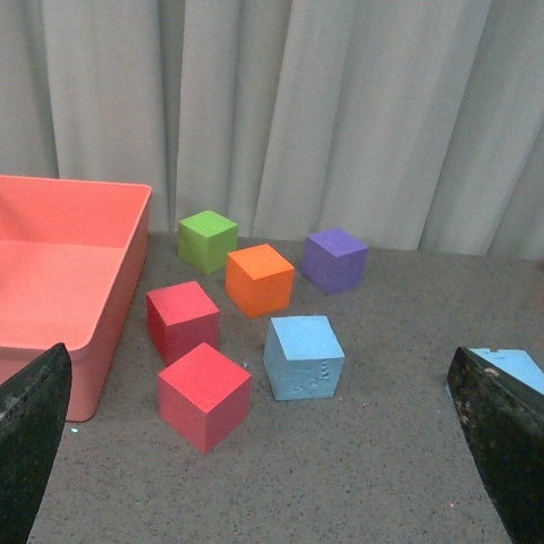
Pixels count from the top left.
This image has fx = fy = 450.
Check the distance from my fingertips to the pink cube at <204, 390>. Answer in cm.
Roughly 29.0 centimeters.
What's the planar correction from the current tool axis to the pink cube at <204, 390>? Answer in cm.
Left: 1.8 centimeters, then down: 20.5 centimeters.
